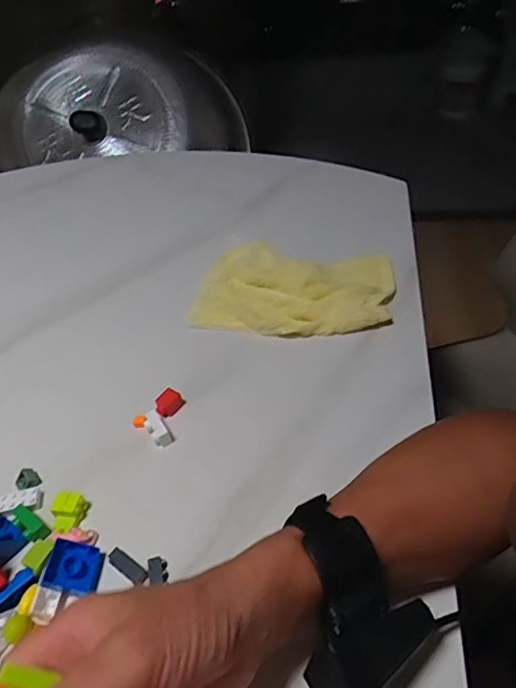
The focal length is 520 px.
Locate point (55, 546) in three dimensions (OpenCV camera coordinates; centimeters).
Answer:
(-14.6, 14.5, 37.4)

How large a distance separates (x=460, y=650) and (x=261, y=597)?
149 millimetres

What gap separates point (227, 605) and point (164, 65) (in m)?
1.115

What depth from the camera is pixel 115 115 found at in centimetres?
104.6

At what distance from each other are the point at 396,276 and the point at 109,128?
73.8 cm

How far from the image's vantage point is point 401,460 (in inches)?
13.51

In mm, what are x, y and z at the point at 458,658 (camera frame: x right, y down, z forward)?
(123, 192, 319)

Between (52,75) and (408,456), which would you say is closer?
(408,456)

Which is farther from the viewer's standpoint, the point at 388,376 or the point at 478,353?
the point at 478,353

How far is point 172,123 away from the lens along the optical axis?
3.495 ft

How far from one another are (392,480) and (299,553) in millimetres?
81

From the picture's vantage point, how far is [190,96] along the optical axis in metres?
1.112

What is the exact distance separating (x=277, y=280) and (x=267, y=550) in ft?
1.145

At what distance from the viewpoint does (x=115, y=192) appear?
2.602 feet

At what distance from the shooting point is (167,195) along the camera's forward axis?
2.528ft

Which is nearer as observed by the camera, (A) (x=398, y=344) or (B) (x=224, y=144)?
(A) (x=398, y=344)

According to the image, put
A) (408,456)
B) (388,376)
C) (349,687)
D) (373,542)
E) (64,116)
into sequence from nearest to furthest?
(349,687) → (373,542) → (408,456) → (388,376) → (64,116)

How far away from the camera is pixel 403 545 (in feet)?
0.993

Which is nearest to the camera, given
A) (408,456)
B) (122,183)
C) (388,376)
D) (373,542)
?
(373,542)

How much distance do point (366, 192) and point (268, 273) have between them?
29.2cm

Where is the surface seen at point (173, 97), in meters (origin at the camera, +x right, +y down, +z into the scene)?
(-0.175, -0.509, 1.075)

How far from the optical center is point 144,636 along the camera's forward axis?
228mm

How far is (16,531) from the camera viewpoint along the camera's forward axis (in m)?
0.407
